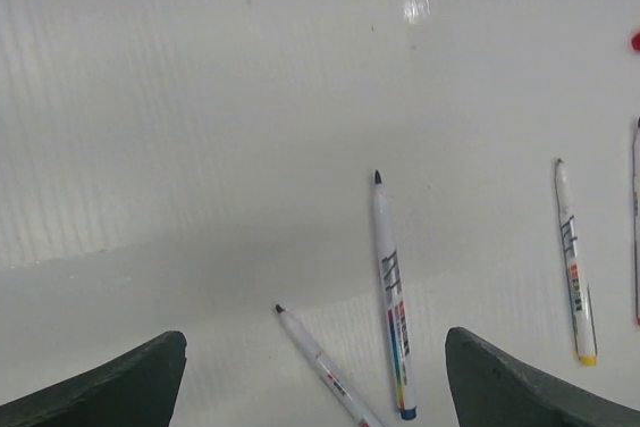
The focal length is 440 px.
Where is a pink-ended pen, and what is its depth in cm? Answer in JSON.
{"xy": [344, 393], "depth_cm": 23.4}
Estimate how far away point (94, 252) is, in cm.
19.3
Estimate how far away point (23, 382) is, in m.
0.192
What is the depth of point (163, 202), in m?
0.199
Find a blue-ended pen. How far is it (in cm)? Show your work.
Pixel: (390, 300)
Opposite edges: (376, 170), (407, 420)
Span in the image = sqrt((407 - 376)**2 + (420 - 170)**2) = 252 px
True span ~ 13.4 cm
Distance from the camera = focal length * true span / span in the image = 440 * 13.4 / 252 = 23.4 cm
